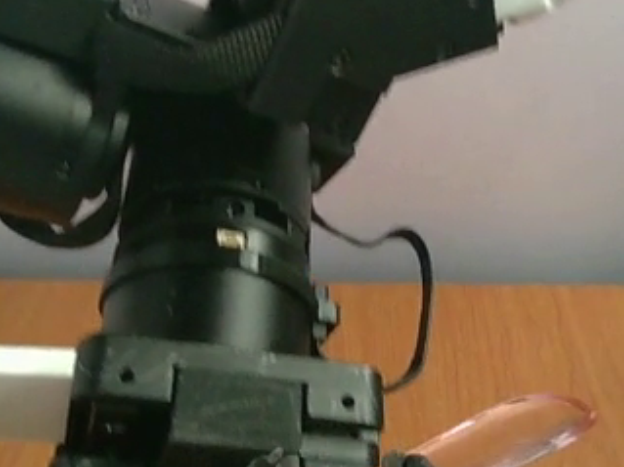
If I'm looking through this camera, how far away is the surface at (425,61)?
0.189 meters

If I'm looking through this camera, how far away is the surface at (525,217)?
0.739 meters

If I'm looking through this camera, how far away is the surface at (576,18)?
0.643 meters

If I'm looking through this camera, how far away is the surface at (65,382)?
0.171 meters

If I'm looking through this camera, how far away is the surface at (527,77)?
0.670 meters

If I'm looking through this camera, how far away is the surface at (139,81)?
0.196 meters

